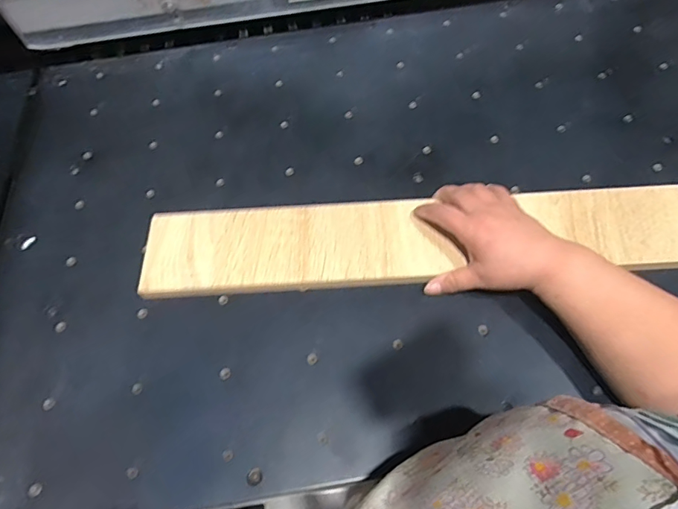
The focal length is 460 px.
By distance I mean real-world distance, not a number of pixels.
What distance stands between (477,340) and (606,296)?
11.7cm

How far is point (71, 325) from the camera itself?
0.464 m

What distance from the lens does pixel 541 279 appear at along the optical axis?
15.40 inches

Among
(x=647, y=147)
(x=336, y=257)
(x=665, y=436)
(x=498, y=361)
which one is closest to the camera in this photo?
(x=665, y=436)

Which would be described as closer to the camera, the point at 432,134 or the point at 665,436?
the point at 665,436

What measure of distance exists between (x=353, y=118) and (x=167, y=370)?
35.7 centimetres

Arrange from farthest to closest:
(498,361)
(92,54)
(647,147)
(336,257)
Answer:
(92,54) → (647,147) → (336,257) → (498,361)

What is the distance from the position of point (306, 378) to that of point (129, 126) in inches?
15.67

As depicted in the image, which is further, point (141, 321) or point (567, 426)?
point (141, 321)

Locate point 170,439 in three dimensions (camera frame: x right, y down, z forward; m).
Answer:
(-0.149, 0.163, 0.409)

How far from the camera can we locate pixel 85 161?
0.567m

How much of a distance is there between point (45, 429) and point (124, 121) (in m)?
0.371

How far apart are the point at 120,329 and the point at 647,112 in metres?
0.638

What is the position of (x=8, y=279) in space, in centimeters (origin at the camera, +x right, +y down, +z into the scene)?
(-35.2, 2.7, 49.8)

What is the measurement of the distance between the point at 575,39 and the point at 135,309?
0.645 metres

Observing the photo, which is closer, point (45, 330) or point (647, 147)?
point (45, 330)

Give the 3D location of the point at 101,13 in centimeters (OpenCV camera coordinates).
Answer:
(-30.1, -30.6, 58.9)

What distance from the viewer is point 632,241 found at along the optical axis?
0.448 metres

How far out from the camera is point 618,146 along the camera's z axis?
0.531 m

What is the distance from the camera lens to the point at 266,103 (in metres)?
0.589

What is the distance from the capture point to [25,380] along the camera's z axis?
1.451 ft

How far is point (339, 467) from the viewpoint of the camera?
0.388 m

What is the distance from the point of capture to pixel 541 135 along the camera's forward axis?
0.545 meters
